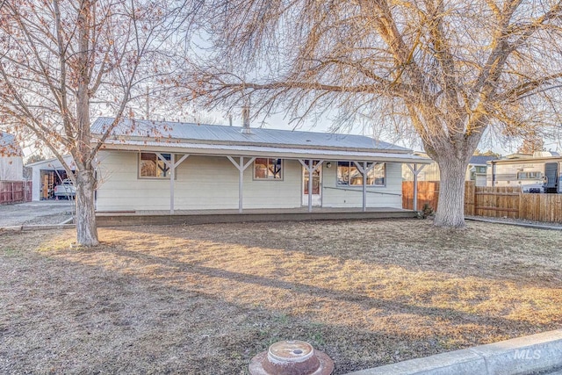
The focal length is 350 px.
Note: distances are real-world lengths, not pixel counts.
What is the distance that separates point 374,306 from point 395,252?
3331 millimetres

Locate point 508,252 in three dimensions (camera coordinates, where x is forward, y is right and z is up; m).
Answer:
(7.13, 4.69, -1.34)

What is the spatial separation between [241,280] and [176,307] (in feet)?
3.99

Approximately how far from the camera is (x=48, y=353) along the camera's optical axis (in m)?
2.72

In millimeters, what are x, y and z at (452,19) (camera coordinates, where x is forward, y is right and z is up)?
(5941, 2946, 2878)

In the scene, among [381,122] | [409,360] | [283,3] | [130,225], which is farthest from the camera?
[130,225]

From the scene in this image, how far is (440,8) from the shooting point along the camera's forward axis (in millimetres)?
5789

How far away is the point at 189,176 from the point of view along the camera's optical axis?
12328 mm

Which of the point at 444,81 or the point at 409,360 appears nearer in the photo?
the point at 409,360

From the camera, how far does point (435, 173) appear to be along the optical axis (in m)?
28.2

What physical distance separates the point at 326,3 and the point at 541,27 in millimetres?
3604

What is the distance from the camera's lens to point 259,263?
586cm

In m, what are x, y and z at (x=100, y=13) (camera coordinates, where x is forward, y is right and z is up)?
(6.31, -3.29, 3.17)

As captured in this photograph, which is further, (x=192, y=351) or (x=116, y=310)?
(x=116, y=310)

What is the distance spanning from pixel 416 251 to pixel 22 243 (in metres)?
8.29

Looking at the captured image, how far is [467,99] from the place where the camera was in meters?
6.75

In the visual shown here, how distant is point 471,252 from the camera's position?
705cm

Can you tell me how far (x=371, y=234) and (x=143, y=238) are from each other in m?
5.80

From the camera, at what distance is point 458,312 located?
12.1 feet

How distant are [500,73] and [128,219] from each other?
10.2 metres

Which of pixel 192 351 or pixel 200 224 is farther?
pixel 200 224

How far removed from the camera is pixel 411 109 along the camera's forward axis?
23.1 feet

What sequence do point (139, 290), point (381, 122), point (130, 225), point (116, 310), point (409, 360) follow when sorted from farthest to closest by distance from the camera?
point (130, 225), point (381, 122), point (139, 290), point (116, 310), point (409, 360)
